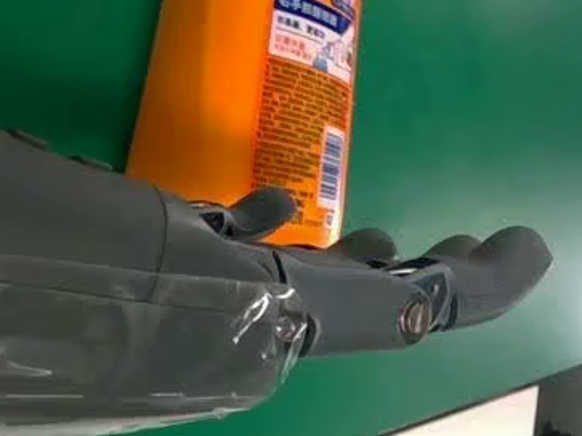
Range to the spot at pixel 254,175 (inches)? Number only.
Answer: 10.4
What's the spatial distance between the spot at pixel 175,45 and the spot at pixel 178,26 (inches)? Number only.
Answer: 0.3
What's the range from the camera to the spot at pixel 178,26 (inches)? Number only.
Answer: 10.5
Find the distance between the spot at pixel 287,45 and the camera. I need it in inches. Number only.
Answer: 10.5
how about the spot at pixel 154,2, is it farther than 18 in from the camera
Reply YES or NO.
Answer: NO
